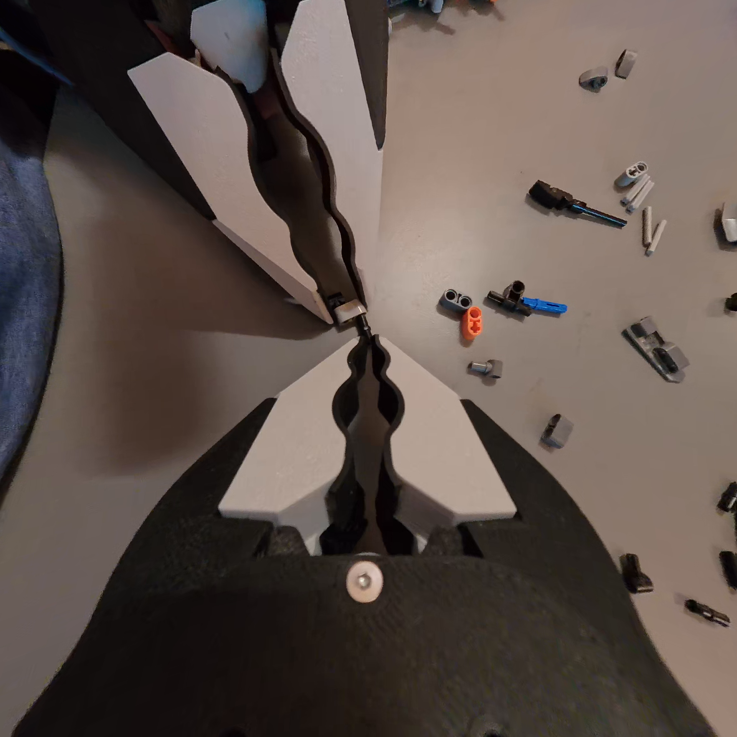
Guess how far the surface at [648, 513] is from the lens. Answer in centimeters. 15.0cm, roughly.
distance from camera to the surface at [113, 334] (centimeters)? Roughly 14.8cm.
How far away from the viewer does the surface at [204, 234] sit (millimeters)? Somewhere near 161mm.
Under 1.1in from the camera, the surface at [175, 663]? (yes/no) no
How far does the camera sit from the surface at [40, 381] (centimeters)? It's 13.7cm away.
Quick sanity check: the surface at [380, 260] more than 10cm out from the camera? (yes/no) yes
